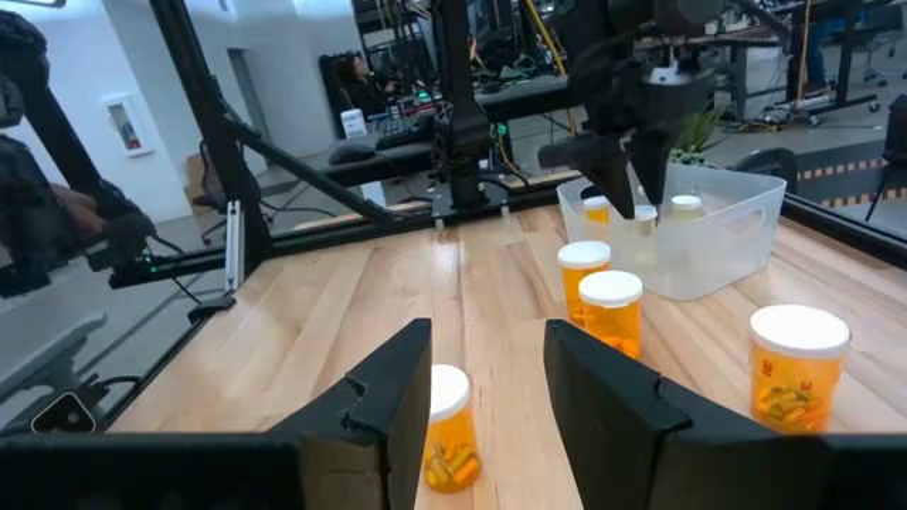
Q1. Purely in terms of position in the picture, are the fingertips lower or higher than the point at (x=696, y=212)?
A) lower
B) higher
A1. A) lower

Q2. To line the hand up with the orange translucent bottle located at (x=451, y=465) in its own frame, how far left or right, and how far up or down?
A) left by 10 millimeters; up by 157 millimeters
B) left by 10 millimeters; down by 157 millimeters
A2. B) left by 10 millimeters; down by 157 millimeters

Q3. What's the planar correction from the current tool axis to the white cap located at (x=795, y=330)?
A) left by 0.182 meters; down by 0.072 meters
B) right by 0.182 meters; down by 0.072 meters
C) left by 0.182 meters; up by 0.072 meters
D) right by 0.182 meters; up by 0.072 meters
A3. B) right by 0.182 meters; down by 0.072 meters

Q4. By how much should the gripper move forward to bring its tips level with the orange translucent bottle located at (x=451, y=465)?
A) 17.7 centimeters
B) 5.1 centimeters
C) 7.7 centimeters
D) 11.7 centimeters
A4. D) 11.7 centimeters

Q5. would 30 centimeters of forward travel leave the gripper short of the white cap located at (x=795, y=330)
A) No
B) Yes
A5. A) No

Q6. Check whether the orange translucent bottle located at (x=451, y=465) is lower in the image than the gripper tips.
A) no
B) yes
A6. B) yes

